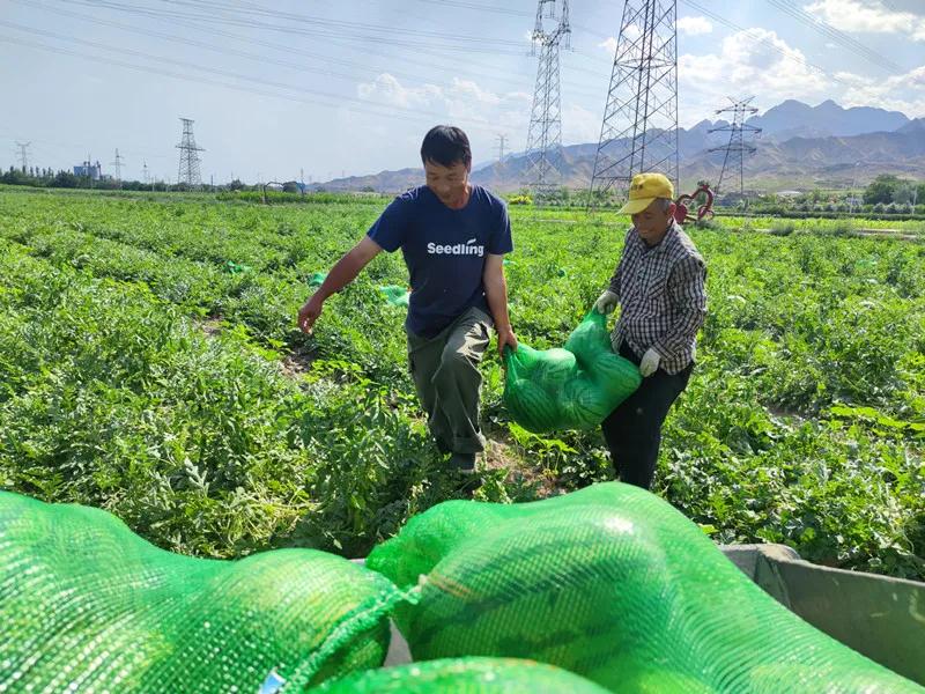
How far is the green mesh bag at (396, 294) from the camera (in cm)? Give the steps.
Edge pixels: (380, 293), (410, 294)
Real span ≈ 31.4 cm
Apparent span = √((410 - 380)² + (294 - 293)²) = 30 px
Focal length ≈ 620 px
Distance = focal length × real span / apparent span = 620 × 31.4 / 30 = 648.9 cm
